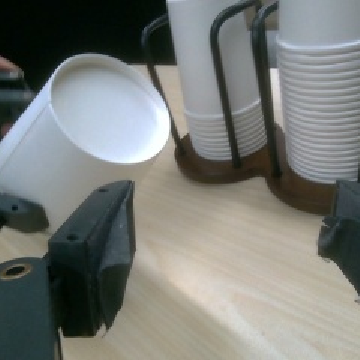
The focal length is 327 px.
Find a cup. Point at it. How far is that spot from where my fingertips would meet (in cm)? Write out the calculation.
Where the fingertips would meet: pixel (229, 199), depth ≈ 11.2 cm
Cup: pixel (82, 127), depth ≈ 12.8 cm
Forward = object depth - fingertip depth = 12.8 - 11.2 = 1.6 cm
Right of the fingertips ≈ -5.6 cm
Down from the fingertips ≈ -2.7 cm
Total distance = √(forward² + right² + down²) = √(1.6² + (-5.6)² + (-2.7)²) = 6.4 cm
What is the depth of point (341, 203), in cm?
9.5
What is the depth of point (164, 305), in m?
0.204
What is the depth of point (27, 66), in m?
1.208
